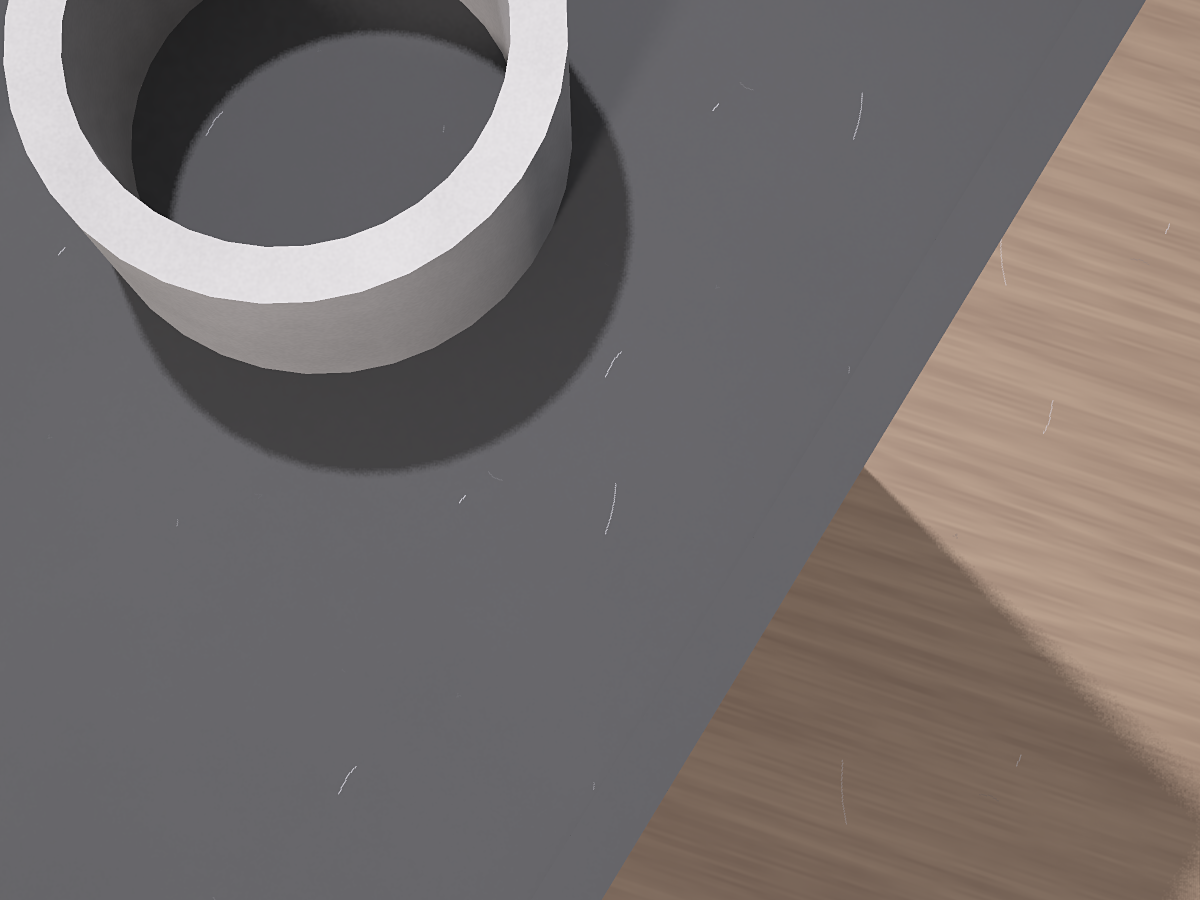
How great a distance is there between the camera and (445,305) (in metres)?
0.333

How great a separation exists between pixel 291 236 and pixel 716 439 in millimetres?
90

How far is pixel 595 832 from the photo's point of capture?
33.4cm

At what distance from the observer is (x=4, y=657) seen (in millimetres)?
341

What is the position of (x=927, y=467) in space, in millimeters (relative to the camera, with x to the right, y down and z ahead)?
(165, 9, 935)

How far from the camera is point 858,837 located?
0.898 metres

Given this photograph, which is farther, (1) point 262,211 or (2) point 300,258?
(1) point 262,211

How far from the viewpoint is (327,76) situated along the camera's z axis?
1.193ft

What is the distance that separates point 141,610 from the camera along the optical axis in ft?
1.124

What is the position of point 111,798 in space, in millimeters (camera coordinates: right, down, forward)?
(-88, 63, 336)

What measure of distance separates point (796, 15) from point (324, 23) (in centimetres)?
9.3

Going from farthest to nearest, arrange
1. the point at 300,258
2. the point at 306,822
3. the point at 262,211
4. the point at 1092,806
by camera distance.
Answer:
1. the point at 1092,806
2. the point at 262,211
3. the point at 306,822
4. the point at 300,258

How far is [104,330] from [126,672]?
0.065m

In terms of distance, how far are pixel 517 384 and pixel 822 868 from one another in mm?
598

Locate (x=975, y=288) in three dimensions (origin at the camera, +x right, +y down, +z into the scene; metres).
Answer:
(0.193, -0.083, 0.953)

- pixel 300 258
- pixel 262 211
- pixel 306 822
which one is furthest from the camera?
pixel 262 211

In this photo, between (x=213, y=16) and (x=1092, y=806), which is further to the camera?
(x=1092, y=806)

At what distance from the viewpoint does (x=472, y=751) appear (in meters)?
0.337

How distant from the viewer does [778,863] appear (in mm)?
896

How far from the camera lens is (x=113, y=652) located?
341 millimetres

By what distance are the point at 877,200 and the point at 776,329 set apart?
0.033 m

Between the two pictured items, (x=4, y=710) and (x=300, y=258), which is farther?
(x=4, y=710)

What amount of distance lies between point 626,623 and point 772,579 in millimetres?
28
